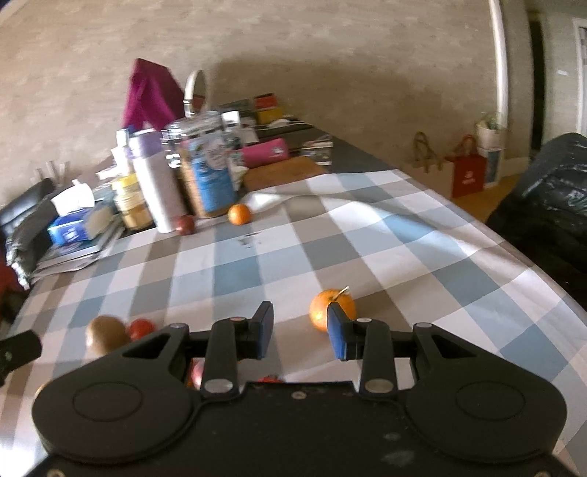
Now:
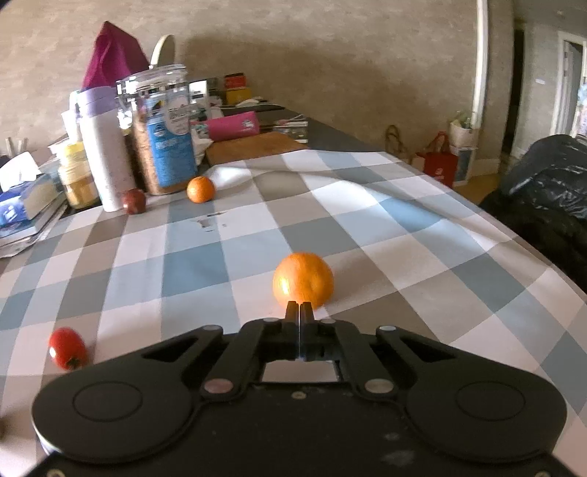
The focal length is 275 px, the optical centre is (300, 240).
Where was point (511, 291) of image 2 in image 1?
[485, 289]
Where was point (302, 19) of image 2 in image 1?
[323, 37]
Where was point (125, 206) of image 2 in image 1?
[178, 228]
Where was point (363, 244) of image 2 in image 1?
[363, 254]
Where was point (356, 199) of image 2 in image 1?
[363, 217]
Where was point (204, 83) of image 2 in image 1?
[236, 113]
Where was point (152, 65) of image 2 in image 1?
[188, 100]
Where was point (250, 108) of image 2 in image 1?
[280, 131]
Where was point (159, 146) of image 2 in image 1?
[203, 180]
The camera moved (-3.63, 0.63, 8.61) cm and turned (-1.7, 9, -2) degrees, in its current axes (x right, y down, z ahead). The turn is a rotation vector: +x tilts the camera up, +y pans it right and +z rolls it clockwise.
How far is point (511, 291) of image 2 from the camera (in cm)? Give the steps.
Match in image 1: (485, 289)
Lens distortion: too large to triangulate
Depth by eye: about 19.9 cm
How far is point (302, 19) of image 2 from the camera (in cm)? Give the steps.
Match in image 1: (323, 37)
Lens distortion: too large to triangulate
Depth by eye: about 116.4 cm
